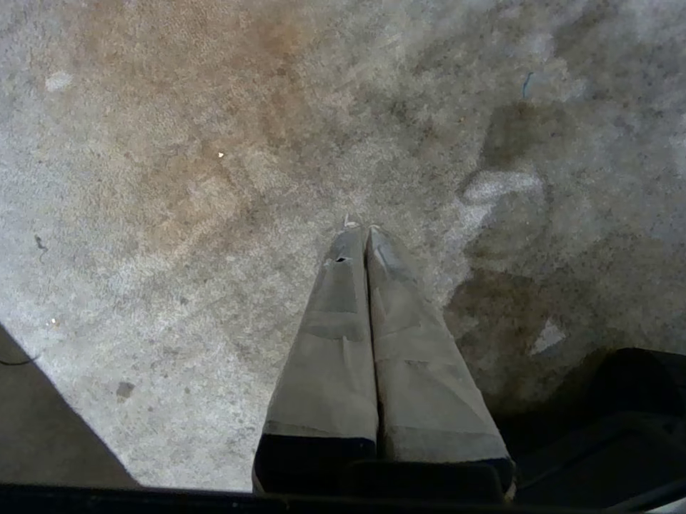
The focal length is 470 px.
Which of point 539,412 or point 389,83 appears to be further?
point 539,412

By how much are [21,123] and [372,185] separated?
1.164 ft

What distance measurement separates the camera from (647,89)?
45.0 centimetres

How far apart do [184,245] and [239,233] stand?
6.0 cm

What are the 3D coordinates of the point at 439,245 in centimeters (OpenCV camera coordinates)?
(9.7, -1.2, 48.2)

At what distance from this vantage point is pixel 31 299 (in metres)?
0.487

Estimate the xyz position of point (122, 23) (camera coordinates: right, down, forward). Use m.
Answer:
(-0.207, -0.219, 0.425)

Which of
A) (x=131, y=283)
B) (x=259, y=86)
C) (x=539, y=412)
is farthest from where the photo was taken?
(x=539, y=412)

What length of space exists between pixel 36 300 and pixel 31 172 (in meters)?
0.140

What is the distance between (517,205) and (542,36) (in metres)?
0.156

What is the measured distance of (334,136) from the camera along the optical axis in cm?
45.4

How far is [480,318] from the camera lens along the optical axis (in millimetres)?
502

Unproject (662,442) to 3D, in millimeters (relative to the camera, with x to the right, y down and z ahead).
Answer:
(202, 118, 301)

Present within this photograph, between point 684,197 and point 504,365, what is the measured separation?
244mm

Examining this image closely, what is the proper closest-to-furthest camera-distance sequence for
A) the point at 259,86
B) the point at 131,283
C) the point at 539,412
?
the point at 259,86 < the point at 131,283 < the point at 539,412

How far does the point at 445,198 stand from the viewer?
0.471m

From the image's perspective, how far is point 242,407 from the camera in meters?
0.523

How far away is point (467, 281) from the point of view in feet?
1.614

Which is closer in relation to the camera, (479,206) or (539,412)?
(479,206)

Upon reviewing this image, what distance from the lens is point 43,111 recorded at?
441 mm

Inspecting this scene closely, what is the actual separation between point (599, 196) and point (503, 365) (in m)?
0.200

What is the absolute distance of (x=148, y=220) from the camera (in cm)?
46.9

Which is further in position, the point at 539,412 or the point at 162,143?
the point at 539,412
